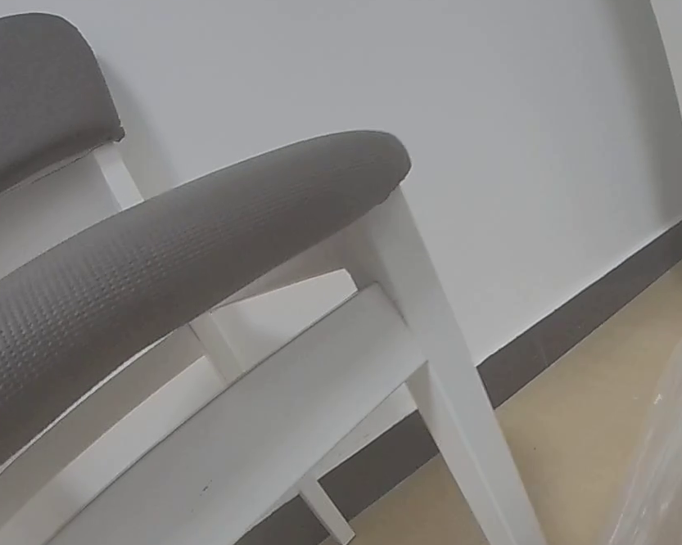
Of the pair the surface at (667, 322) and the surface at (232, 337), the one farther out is the surface at (667, 322).
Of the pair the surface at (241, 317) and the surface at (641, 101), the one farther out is the surface at (641, 101).
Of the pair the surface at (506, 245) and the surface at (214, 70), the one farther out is the surface at (506, 245).
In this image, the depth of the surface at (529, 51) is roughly 674 millimeters.
